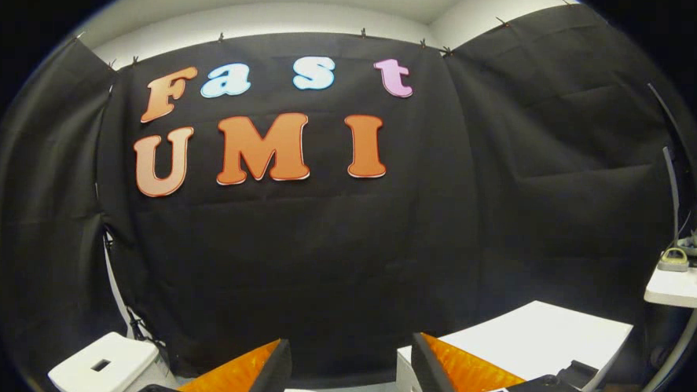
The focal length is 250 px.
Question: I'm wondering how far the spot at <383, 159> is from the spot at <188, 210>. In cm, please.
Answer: About 90.9 cm

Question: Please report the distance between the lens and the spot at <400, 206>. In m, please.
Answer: About 1.137 m

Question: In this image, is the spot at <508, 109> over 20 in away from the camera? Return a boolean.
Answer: True

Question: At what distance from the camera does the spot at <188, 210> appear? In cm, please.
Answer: About 95.7 cm

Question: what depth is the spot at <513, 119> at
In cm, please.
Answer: About 96.3 cm

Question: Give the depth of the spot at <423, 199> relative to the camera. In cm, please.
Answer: About 116.5 cm

